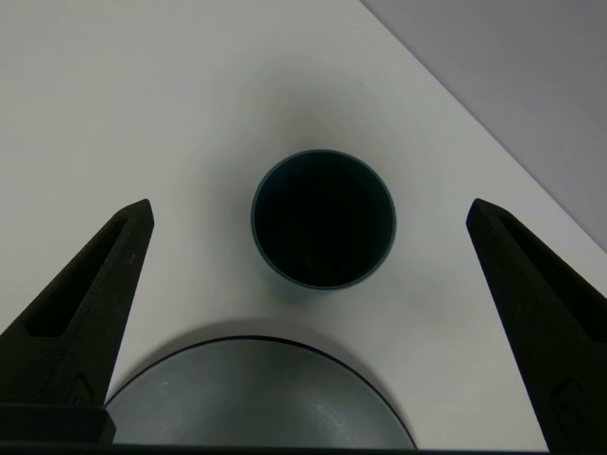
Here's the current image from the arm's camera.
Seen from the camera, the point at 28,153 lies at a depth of 0.284 m.
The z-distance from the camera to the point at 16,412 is 0.058 m.
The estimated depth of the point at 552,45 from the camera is 0.325 m.
